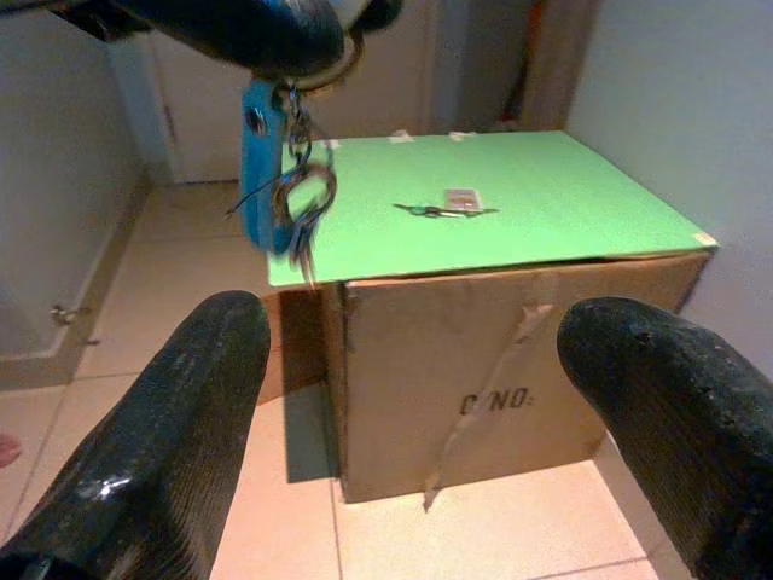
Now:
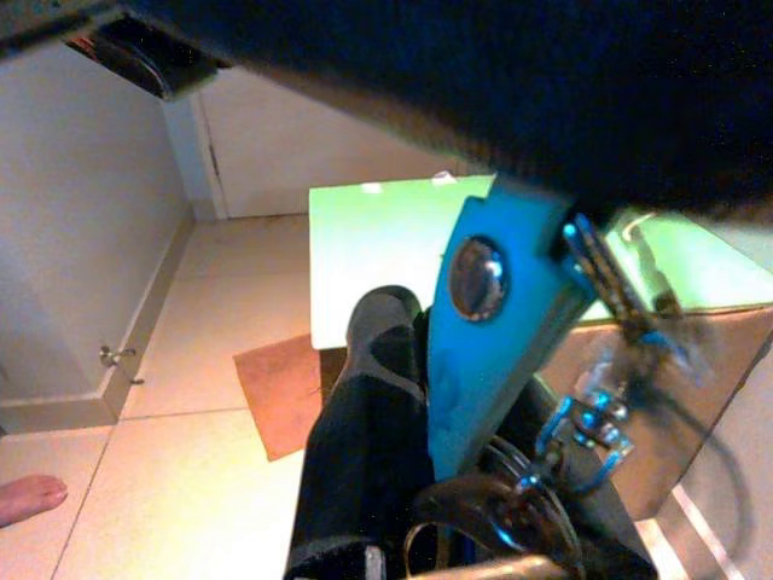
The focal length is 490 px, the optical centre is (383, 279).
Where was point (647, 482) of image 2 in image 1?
[586, 421]
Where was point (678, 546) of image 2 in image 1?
[611, 479]
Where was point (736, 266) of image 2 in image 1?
[666, 216]
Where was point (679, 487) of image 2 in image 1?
hidden
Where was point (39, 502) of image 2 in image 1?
out of view
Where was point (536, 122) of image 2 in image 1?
moved
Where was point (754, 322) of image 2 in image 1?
[678, 264]
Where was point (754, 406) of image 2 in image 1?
hidden
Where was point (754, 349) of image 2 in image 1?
[678, 291]
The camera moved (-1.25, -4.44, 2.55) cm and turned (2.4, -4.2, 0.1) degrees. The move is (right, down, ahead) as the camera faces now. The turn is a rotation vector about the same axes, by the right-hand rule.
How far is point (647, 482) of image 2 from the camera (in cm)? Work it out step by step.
In image 1: (586, 421)
Lens distortion: small
Corrected for the turn = (586, 421) rotated by (-2.4, 4.2, -0.1) degrees = (633, 448)
Shift in y = 448 − 482 = -34 px
Pixels from centre = 448 − 279 = 169 px
Depth = (focal length × move down − pixels from centre × move ahead) ÷ shift = (490 × (-4.44) − 169 × 2.55) ÷ (-34) = (-2175.6 − 430.95) ÷ (-34) = -2606.55 ÷ (-34) = 76.7 cm
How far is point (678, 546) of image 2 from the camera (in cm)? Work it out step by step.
In image 1: (611, 479)
Lens distortion: small
Corrected for the turn = (611, 479) rotated by (-2.4, 4.2, -0.1) degrees = (662, 511)
Shift in y = 511 − 546 = -35 px
Pixels from centre = 511 − 279 = 232 px
Depth = (focal length × move down − pixels from centre × move ahead) ÷ shift = (490 × (-4.44) − 232 × 2.55) ÷ (-35) = (-2175.6 − 591.6) ÷ (-35) = -2767.2 ÷ (-35) = 79.1 cm
